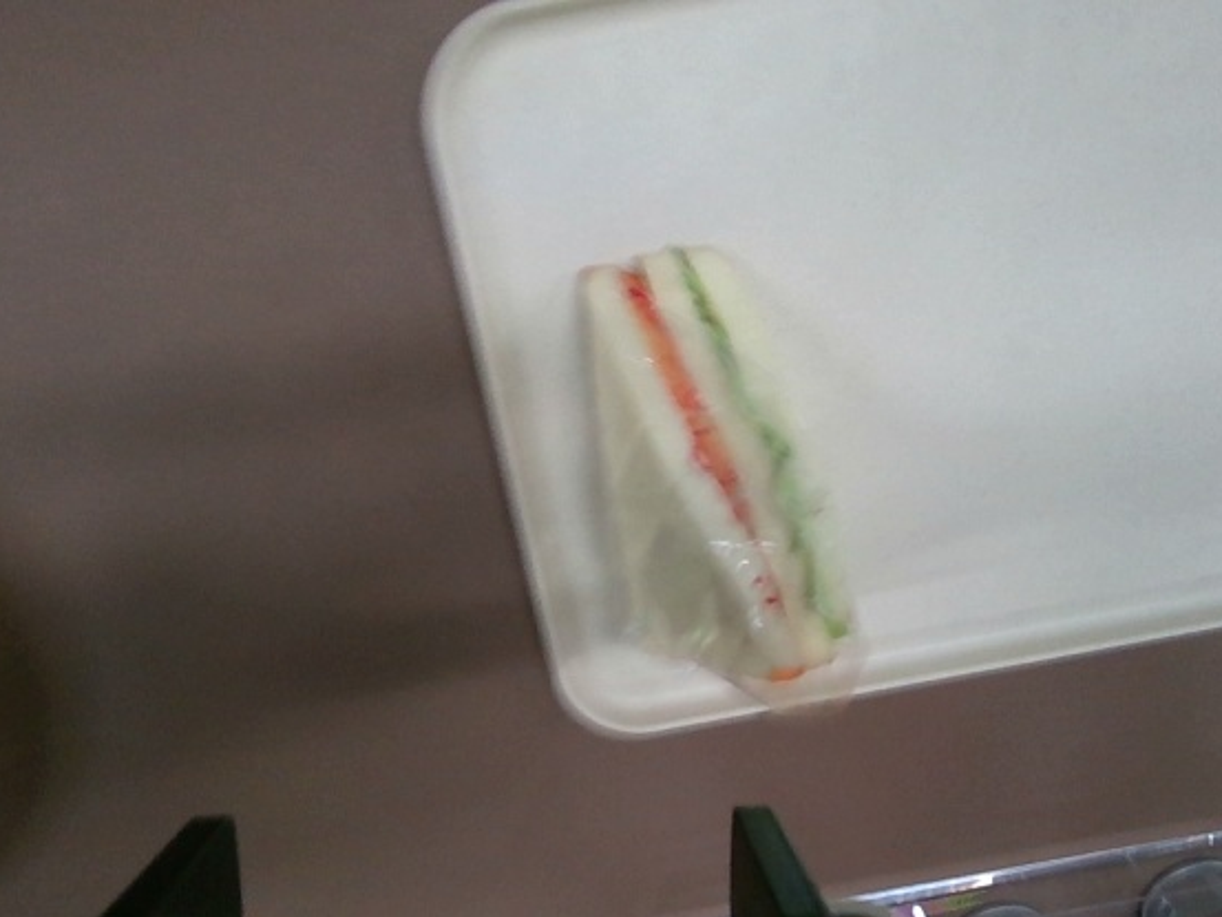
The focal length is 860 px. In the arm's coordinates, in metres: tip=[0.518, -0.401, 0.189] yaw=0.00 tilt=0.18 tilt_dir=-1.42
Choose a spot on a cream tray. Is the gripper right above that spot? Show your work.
Cream tray: at (1035, 332)
Spot straight below the gripper: (552, 525)
Offset right in the picture ≈ 0.178 m
Offset up in the picture ≈ 0.071 m
Picture right, in the arm's axes = (cos(yaw), sin(yaw)) = (cos(0.00), sin(0.00)) = (1.000, 0.000)
Picture up, in the arm's axes = (-sin(yaw), cos(yaw)) = (0.000, 1.000)
Move = offset right · picture right + offset up · picture up = 0.178 · (1.000, 0.000) + 0.071 · (0.000, 1.000) = (0.178, 0.071) m
Target = tip + move = (0.518, -0.401) + (0.178, 0.071) = (0.696, -0.330) m
Length of the move = √(0.178² + 0.071²) = 0.192 m
Lined up (within 0.02 m)? 0.192 ≥ 0.02, so no
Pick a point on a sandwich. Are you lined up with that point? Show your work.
Sandwich: at (721, 471)
Spot straight below the gripper: (552, 525)
Offset right in the picture ≈ 0.063 m
Offset up in the picture ≈ 0.022 m
Picture right, in the arm's axes = (cos(yaw), sin(yaw)) = (cos(0.00), sin(0.00)) = (1.000, 0.000)
Picture up, in the arm's axes = (-sin(yaw), cos(yaw)) = (0.000, 1.000)
Move = offset right · picture right + offset up · picture up = 0.063 · (1.000, 0.000) + 0.022 · (0.000, 1.000) = (0.063, 0.022) m
Target = tip + move = (0.518, -0.401) + (0.063, 0.022) = (0.581, -0.379) m
Length of the move = √(0.063² + 0.022²) = 0.067 m
Lined up (within 0.02 m)? 0.067 ≥ 0.02, so no
